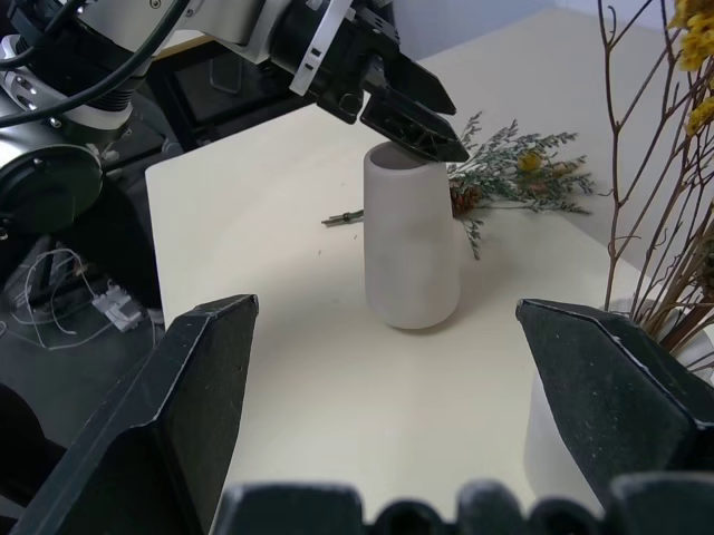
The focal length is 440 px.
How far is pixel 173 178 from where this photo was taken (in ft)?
2.100

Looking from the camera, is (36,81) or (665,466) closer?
(665,466)

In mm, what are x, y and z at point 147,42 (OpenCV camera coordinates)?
(-110, -120, 232)

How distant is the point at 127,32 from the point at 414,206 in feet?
0.625

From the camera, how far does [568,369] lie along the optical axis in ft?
0.277

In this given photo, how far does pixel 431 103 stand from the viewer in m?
0.286

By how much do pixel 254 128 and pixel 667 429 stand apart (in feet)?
2.341

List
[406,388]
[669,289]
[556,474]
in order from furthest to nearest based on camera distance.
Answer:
1. [406,388]
2. [556,474]
3. [669,289]

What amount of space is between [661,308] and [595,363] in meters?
0.115

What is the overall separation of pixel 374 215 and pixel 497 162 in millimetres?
214

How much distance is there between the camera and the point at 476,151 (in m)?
0.526

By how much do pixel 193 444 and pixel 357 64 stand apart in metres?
0.236

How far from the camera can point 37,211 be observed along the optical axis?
0.269 m

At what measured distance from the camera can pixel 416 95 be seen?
28.0cm

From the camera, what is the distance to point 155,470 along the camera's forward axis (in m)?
0.060

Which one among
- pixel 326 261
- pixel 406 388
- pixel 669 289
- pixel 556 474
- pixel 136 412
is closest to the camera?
pixel 136 412

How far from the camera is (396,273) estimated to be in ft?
1.051

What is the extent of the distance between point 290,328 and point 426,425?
0.145m

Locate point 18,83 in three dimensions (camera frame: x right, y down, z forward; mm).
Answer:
(-184, -102, 239)

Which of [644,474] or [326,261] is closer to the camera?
[644,474]

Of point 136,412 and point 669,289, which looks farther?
point 669,289

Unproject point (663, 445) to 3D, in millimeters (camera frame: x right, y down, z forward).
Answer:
(43, 25, 61)

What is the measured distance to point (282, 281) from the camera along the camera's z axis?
432 millimetres
